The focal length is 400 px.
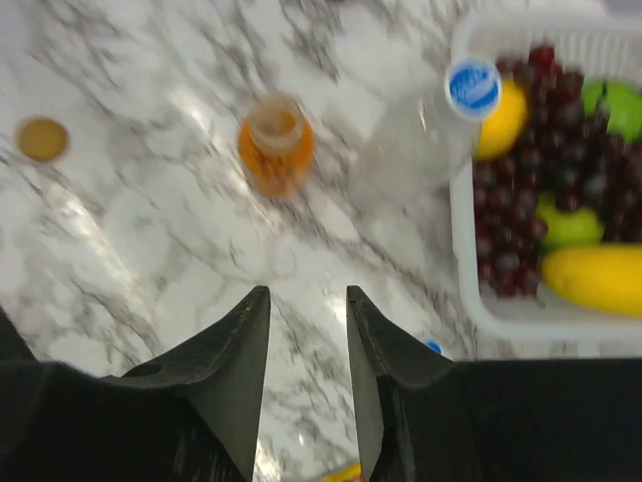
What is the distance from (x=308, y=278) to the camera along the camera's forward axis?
14.86 inches

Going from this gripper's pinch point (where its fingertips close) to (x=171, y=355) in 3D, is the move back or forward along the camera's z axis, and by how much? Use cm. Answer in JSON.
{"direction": "back", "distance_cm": 6.4}

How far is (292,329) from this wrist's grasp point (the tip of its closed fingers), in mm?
230

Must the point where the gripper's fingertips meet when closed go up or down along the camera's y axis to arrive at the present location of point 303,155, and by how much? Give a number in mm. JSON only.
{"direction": "up", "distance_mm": 89}

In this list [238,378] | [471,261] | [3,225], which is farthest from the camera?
[3,225]

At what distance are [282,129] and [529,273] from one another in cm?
23.5

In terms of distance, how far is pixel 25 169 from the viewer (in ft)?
1.183

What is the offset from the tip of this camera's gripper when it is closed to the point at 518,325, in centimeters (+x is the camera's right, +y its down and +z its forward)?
(14.8, 4.1, 13.6)

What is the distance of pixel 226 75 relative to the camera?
39.3 centimetres

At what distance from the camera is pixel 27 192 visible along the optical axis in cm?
35.8

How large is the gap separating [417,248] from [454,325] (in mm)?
84

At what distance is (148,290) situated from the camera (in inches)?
14.17

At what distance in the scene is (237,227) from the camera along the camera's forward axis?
0.376 m

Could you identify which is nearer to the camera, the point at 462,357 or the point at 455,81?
the point at 455,81

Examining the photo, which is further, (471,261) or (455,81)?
(471,261)

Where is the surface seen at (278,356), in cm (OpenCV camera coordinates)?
(-4.2, 10.6, 36.6)

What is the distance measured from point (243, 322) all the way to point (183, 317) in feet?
0.925

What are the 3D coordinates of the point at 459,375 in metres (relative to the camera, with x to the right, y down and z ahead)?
(0.012, 0.011, 0.034)

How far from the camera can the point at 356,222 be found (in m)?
0.389

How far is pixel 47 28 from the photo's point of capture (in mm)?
379

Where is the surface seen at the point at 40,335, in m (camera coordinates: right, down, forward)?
(-0.251, 0.082, 0.345)

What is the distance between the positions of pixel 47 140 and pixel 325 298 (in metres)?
0.297

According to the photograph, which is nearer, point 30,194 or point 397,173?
point 397,173

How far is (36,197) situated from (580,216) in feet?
1.574

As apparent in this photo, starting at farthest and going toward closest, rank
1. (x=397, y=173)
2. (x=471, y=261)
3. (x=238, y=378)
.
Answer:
(x=471, y=261) > (x=397, y=173) > (x=238, y=378)

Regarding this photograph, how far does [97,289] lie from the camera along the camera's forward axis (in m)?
0.355

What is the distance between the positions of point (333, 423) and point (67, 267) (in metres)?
0.282
